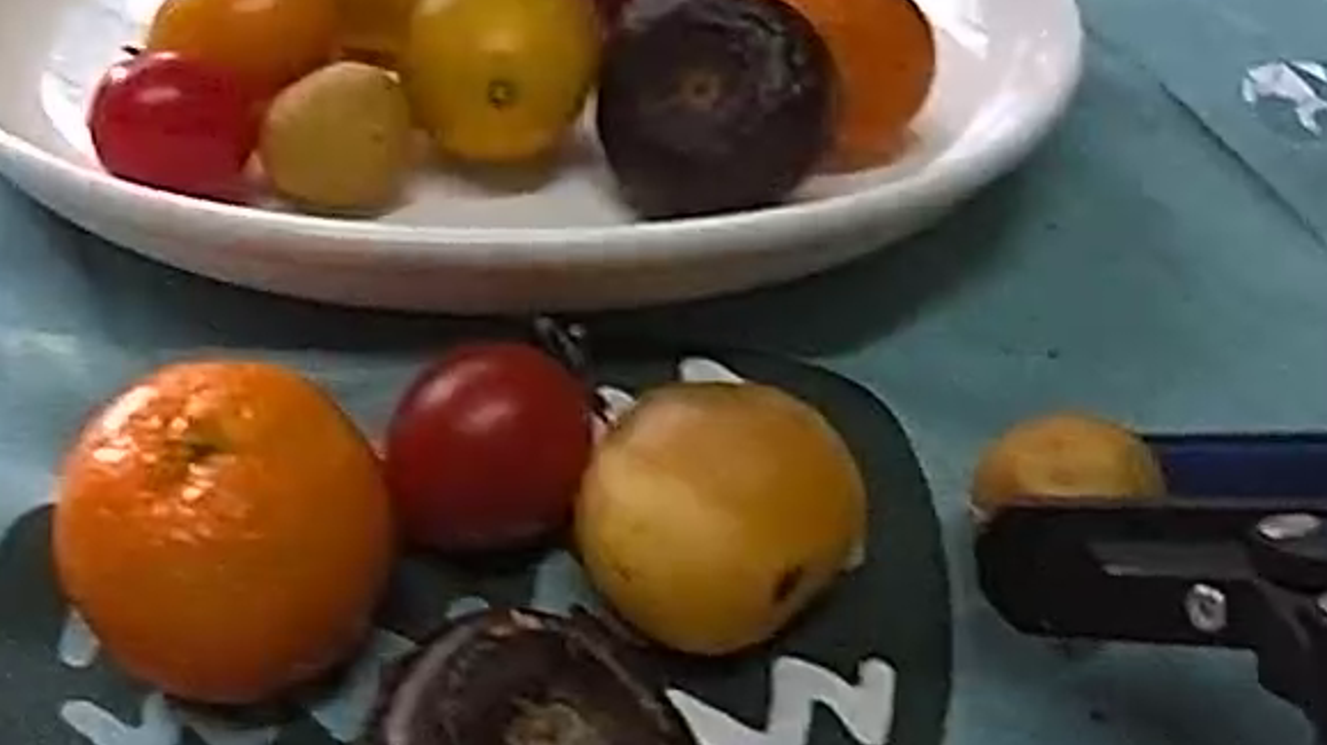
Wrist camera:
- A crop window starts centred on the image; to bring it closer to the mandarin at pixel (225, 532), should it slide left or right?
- left
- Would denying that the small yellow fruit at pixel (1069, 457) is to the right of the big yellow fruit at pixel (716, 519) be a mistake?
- yes
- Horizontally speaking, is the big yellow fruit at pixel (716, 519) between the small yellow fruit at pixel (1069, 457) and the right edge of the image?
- no
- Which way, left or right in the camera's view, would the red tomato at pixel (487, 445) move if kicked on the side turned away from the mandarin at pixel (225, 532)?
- left
